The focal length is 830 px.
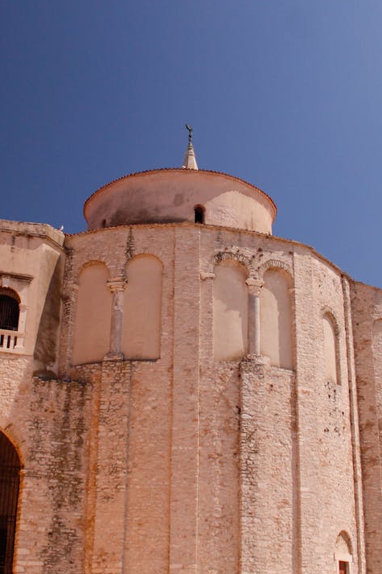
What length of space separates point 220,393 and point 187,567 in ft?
13.2

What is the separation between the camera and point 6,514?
21.7 m

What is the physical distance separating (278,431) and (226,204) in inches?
262

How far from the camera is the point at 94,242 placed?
71.5 ft

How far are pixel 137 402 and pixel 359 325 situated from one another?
342 inches

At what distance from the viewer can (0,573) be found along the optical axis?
71.6 feet

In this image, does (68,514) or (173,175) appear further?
(173,175)

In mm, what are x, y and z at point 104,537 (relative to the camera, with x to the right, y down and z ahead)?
(-1950, 5668, 18997)

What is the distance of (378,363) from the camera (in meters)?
25.4

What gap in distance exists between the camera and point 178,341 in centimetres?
2040

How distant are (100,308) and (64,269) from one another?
1494 mm

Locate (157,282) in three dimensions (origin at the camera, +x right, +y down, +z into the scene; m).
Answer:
(-0.86, -0.10, 21.20)

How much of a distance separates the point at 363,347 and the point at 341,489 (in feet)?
16.2

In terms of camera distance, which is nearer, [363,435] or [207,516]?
[207,516]

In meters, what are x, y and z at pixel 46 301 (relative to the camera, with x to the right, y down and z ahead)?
(-3.64, 0.36, 20.92)

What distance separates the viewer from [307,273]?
22515mm

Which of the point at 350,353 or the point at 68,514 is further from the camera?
the point at 350,353

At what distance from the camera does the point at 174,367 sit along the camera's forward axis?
2017 centimetres

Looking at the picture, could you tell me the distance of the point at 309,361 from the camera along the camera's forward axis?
71.1ft

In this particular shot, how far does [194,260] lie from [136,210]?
3.13 meters

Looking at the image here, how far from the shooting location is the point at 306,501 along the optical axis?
66.5ft
